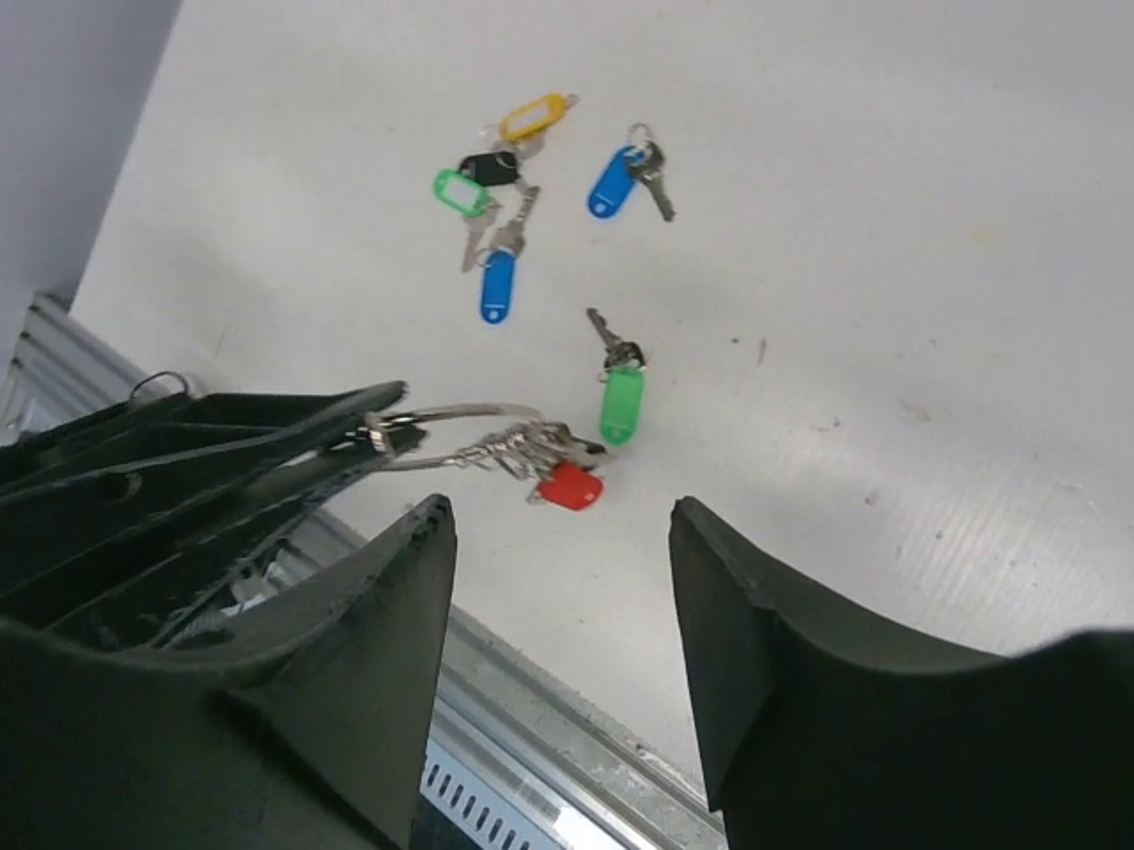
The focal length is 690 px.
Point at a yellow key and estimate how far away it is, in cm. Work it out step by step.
Location: (541, 114)
Opposite edges: (500, 134), (574, 97)
Apparent size = √((574 - 500)² + (134 - 97)²) = 83 px
Actual size ≈ 5.5 cm
Depth = focal length · actual size / apparent size = 690 · 5.5 / 83 = 45.7 cm
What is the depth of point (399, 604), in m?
0.100
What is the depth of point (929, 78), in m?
0.359
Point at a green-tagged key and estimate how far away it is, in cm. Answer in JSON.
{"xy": [624, 363], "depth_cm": 41.8}
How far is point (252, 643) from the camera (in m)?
0.071
